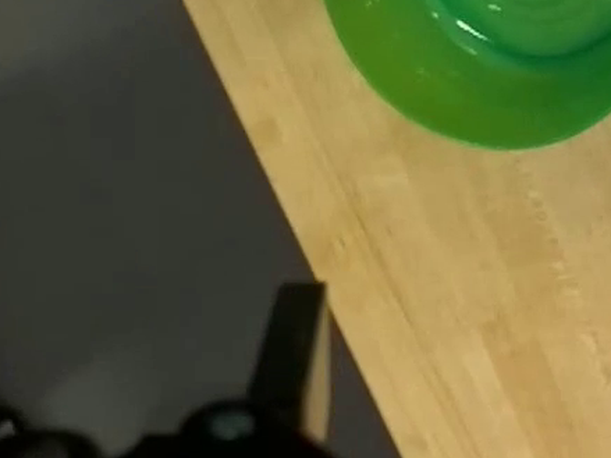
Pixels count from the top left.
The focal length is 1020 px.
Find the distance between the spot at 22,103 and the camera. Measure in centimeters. Approx. 202.2 cm.
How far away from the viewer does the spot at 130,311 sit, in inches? Approx. 83.4 in.
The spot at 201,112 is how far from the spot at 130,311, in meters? Approx. 0.531 m.
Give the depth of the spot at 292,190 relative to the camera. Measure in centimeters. Approx. 45.8 cm.
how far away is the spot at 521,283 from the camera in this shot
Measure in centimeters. Approx. 41.3 cm.
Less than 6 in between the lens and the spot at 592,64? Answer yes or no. No.
